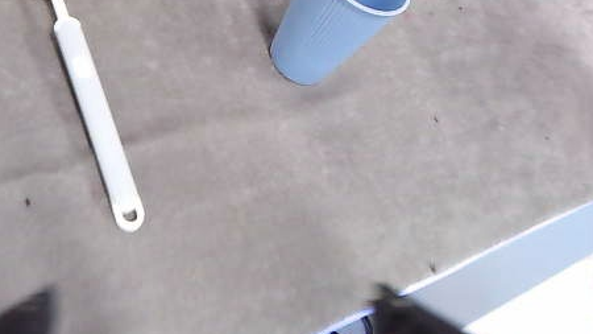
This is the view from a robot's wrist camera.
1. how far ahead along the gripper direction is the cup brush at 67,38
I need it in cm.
32.7 centimeters.
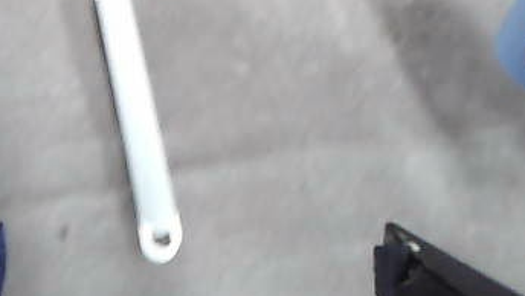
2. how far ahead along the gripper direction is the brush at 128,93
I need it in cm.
23.3 centimeters.
